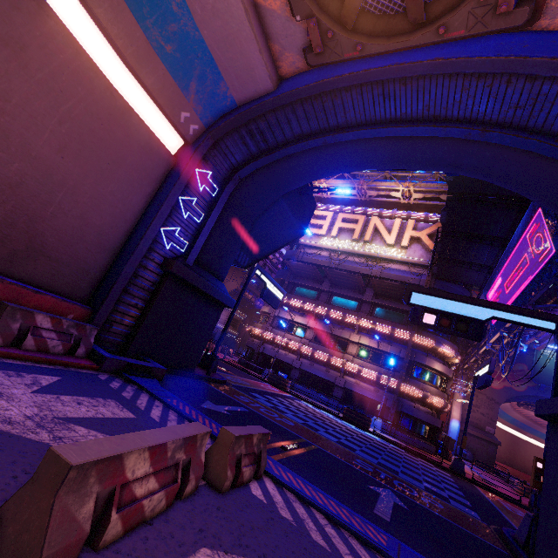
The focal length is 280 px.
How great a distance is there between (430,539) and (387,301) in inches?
985

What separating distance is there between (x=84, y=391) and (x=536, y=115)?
13363 mm

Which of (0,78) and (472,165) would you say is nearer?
(0,78)

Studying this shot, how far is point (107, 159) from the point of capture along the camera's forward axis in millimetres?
8898

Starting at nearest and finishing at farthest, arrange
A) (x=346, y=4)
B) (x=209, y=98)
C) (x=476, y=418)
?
1. (x=346, y=4)
2. (x=209, y=98)
3. (x=476, y=418)

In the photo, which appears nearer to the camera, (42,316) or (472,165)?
(42,316)

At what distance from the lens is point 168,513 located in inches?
136

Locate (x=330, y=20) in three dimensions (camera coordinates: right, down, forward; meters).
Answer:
(1.42, -7.19, 7.76)

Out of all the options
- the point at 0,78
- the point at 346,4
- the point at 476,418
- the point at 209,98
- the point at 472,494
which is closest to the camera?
the point at 0,78

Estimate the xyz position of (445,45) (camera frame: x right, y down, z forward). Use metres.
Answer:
(4.66, -6.55, 7.84)

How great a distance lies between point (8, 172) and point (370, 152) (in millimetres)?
12553

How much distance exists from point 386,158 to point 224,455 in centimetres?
1283

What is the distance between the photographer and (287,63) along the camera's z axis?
991cm

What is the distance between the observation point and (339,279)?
30.7 m

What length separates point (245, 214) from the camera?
1447cm

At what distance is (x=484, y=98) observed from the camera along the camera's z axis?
26.8 ft

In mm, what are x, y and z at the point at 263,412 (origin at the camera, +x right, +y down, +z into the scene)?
(-661, 5797, 12086)

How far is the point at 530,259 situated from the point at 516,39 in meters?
12.9

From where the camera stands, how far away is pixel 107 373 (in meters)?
8.09

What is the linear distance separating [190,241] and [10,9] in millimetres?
7451

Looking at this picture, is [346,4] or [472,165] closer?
[346,4]

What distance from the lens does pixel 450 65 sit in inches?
302

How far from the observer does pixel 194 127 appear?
10.8 m
